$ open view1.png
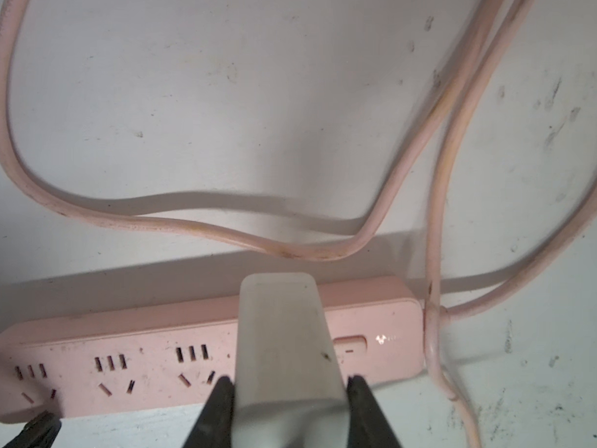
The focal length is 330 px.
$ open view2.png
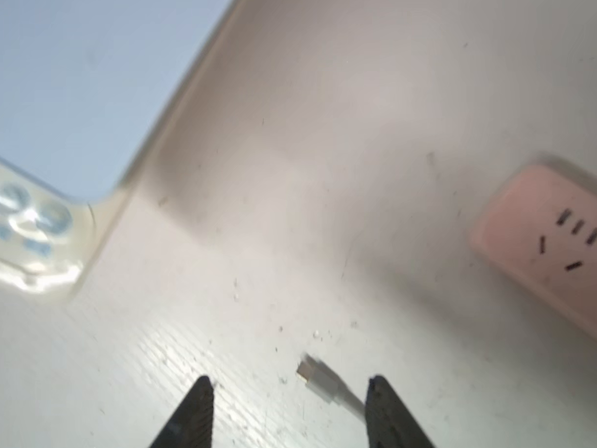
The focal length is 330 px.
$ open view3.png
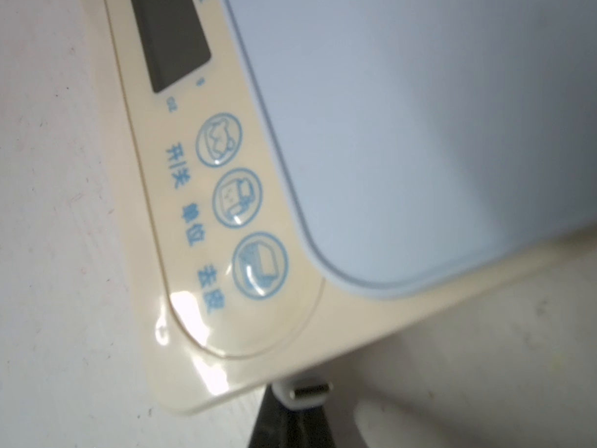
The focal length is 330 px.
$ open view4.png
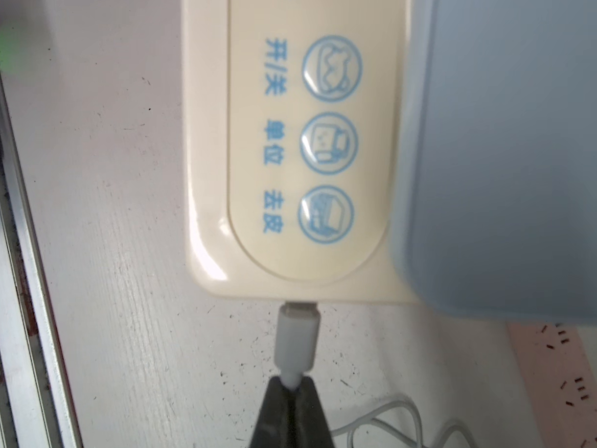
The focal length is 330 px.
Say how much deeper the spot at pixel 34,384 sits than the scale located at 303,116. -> 185 millimetres
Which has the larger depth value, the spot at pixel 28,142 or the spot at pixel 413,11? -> the spot at pixel 28,142
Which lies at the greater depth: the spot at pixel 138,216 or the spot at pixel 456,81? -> the spot at pixel 138,216
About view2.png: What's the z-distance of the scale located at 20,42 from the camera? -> 109 millimetres
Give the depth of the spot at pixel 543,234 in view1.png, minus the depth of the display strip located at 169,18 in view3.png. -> 91 millimetres
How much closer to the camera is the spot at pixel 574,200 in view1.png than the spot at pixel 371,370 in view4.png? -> 112 millimetres
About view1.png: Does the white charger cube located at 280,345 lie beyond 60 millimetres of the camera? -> yep
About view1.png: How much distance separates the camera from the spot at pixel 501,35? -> 143 millimetres
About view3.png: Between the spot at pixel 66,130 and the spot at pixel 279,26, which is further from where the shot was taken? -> the spot at pixel 66,130
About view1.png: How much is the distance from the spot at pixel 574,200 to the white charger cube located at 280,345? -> 178 millimetres
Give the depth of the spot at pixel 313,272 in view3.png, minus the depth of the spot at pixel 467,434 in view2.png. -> -106 millimetres
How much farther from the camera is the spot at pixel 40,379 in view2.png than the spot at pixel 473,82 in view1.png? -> 62 millimetres
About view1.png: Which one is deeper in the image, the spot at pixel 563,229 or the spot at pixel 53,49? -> the spot at pixel 563,229
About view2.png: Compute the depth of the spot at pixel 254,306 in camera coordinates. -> 195 millimetres
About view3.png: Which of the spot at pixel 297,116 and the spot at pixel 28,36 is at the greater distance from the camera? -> the spot at pixel 28,36
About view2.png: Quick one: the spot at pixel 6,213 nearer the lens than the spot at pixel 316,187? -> yep
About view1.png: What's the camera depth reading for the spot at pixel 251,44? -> 152 millimetres
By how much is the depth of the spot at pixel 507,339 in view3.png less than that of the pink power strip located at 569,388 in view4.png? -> 196 millimetres
